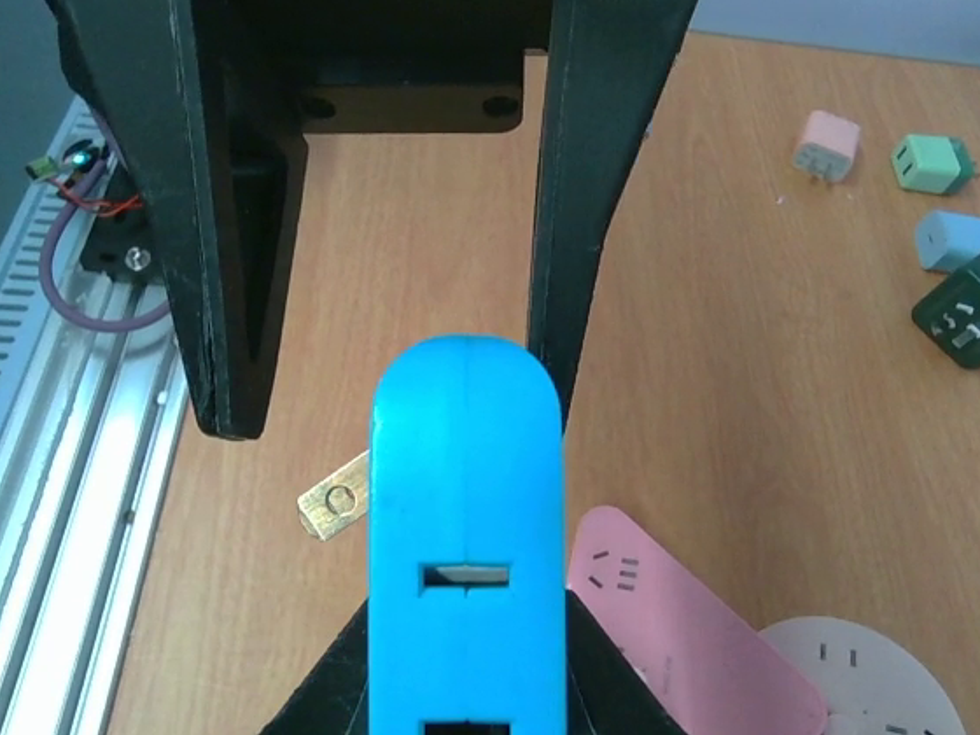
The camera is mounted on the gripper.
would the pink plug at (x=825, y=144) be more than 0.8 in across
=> Yes.
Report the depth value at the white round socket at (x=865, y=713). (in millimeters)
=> Approx. 298 mm.
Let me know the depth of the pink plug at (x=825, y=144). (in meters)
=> Approx. 0.518 m.
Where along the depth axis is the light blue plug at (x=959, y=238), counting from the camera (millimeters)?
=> Approx. 480 mm.
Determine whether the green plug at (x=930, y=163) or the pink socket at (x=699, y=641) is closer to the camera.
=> The pink socket.
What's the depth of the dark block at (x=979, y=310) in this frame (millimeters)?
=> Approx. 430 mm.
